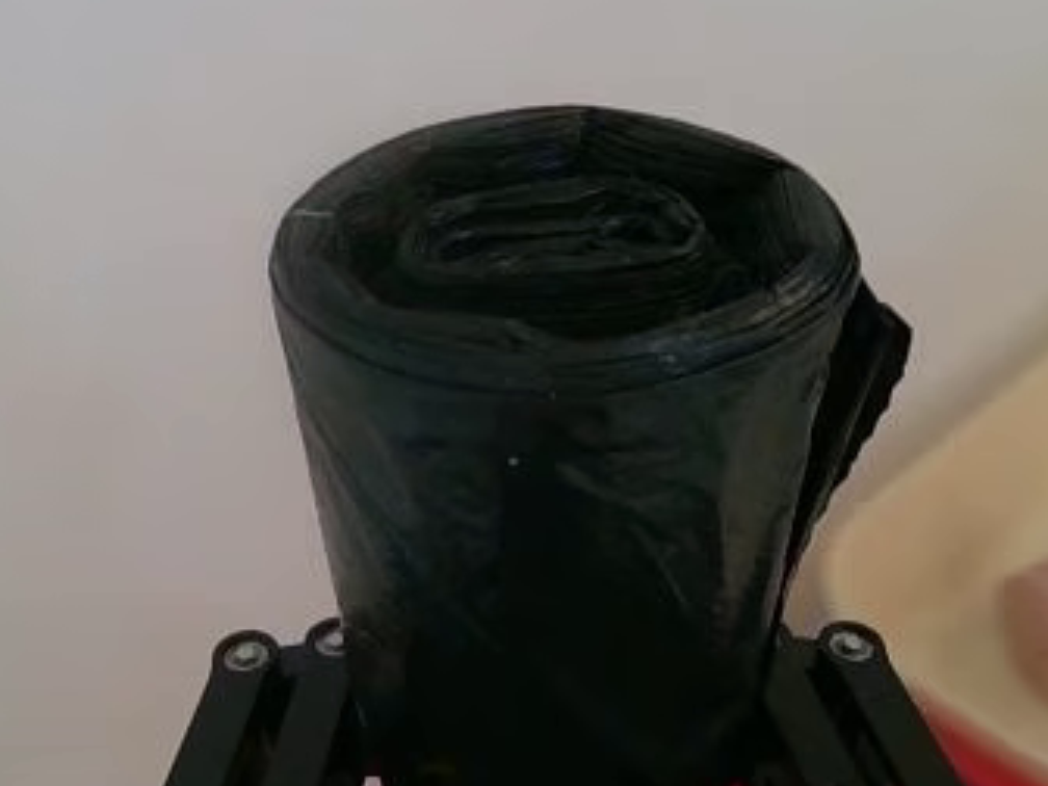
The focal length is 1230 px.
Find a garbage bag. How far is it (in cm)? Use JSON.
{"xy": [550, 447], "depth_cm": 9.9}
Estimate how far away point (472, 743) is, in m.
0.126
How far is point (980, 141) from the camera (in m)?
0.472
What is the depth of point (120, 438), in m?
0.274
